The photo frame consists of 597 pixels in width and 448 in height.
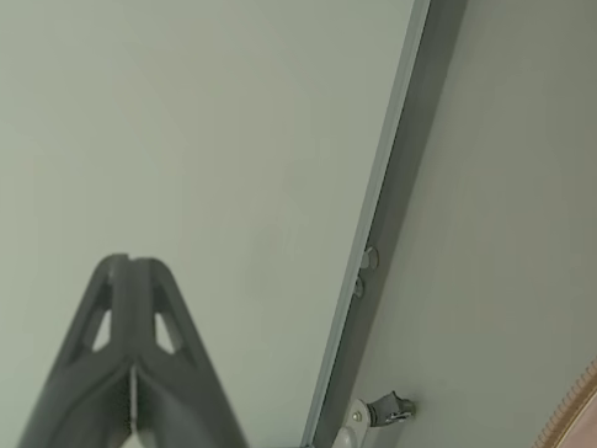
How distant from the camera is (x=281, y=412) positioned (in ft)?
3.502

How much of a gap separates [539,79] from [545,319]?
24.9 centimetres

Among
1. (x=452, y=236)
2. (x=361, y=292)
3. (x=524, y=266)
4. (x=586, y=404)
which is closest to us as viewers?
(x=586, y=404)

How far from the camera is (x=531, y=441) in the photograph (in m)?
0.744

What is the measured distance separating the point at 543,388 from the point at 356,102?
0.381 metres

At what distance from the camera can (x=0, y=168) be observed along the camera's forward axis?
27.22 inches

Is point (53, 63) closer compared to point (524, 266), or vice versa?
point (53, 63)

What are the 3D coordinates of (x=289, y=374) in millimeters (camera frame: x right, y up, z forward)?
(-16, -247, 1027)

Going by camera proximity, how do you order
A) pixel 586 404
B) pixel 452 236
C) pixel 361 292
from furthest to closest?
pixel 361 292 → pixel 452 236 → pixel 586 404

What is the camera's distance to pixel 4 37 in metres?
0.624

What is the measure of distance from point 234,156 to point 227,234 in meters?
0.117

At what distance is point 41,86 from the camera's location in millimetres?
666

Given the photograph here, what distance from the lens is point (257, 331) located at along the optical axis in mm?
960

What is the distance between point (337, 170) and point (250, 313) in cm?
25.1

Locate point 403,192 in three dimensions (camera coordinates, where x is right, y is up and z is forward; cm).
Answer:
(14.3, 4.5, 95.6)

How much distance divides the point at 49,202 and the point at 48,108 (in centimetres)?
12.8

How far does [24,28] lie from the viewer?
629 mm

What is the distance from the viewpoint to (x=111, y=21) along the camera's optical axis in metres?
0.662

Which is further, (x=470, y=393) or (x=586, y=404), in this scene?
(x=470, y=393)

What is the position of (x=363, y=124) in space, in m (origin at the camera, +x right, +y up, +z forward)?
(0.079, 0.127, 0.839)

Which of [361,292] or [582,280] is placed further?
[361,292]

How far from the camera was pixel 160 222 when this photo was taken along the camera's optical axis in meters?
0.809

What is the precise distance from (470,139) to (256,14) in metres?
0.301
